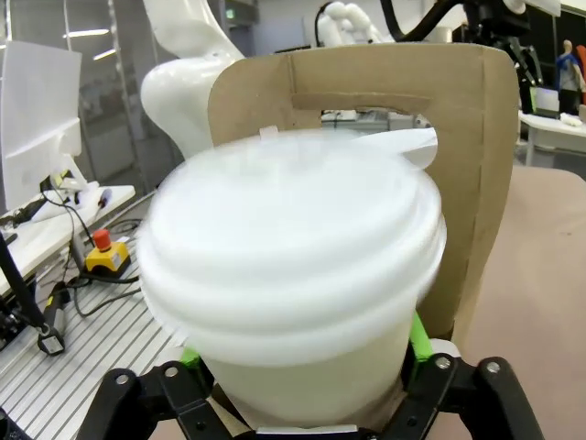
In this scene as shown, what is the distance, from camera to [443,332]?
0.511 ft

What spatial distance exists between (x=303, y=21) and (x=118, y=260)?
20.430 ft

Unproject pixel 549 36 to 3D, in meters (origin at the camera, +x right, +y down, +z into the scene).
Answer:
(4.934, -3.676, 4.205)

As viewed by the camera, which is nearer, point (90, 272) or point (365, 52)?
point (365, 52)

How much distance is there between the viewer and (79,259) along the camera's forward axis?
2.258 feet

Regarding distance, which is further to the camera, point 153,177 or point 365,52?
point 153,177

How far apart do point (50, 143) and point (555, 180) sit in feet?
3.929

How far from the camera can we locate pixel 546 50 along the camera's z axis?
4.369m

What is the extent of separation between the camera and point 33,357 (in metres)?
0.438

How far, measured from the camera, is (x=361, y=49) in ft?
0.380

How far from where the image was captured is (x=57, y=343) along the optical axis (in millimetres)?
447

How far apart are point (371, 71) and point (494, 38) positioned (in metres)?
0.370

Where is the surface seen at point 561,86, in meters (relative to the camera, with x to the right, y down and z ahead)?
(4.287, -2.248, 3.704)

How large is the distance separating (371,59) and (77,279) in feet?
2.512

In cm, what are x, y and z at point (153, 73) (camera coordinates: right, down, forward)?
(-21.8, -23.9, 44.9)

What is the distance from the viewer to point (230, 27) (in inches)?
193.33

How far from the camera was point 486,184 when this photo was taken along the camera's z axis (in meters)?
0.120

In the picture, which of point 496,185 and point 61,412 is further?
point 61,412

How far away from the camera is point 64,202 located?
0.793 metres

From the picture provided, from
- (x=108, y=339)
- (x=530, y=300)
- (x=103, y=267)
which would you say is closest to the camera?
(x=530, y=300)

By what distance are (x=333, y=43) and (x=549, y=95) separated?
359.6 centimetres

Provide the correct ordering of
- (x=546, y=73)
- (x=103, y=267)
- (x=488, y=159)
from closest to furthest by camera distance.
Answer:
(x=488, y=159) < (x=103, y=267) < (x=546, y=73)

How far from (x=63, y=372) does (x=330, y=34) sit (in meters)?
1.935
